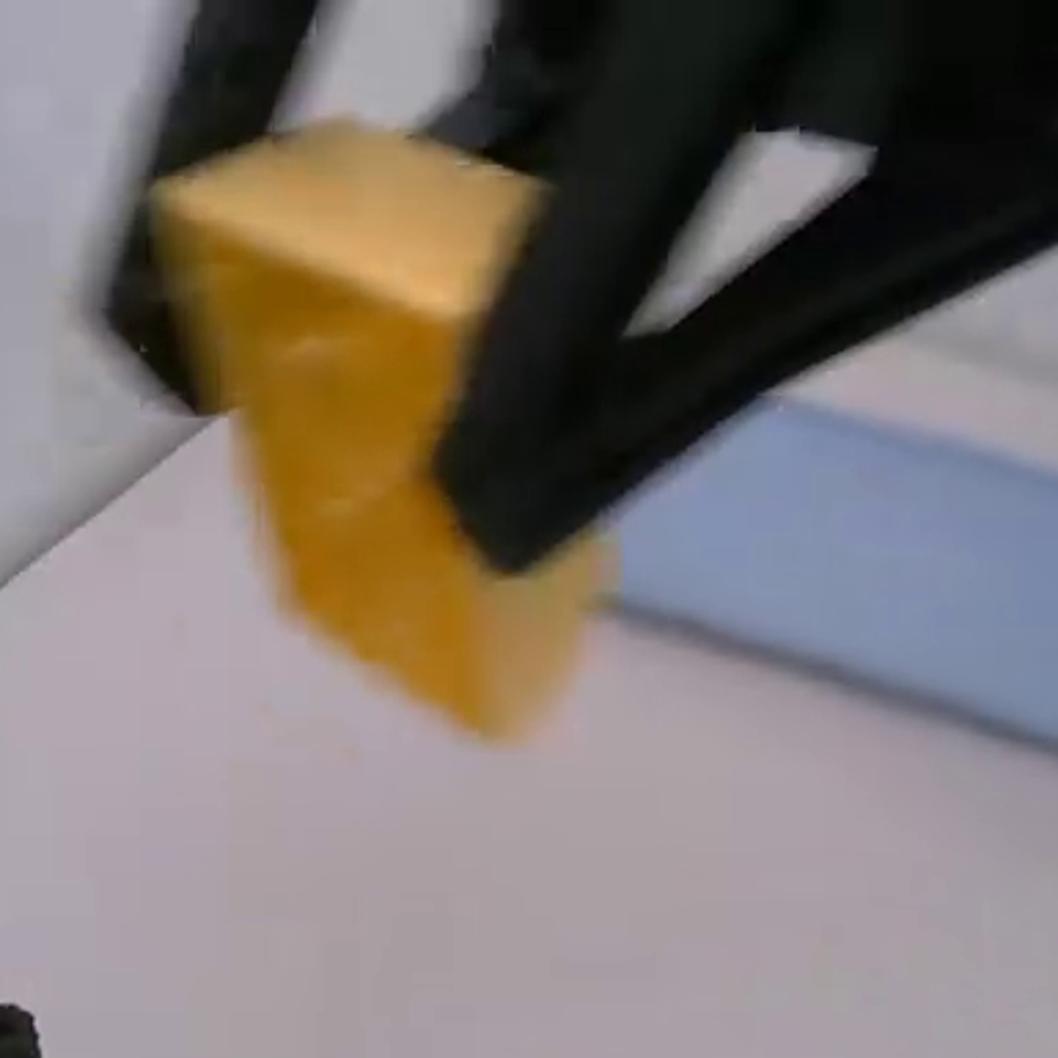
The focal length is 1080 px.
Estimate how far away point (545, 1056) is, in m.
0.349
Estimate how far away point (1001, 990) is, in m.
0.397
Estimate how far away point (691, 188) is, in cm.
7.1
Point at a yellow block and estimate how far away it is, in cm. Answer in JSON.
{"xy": [336, 254], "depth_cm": 8.1}
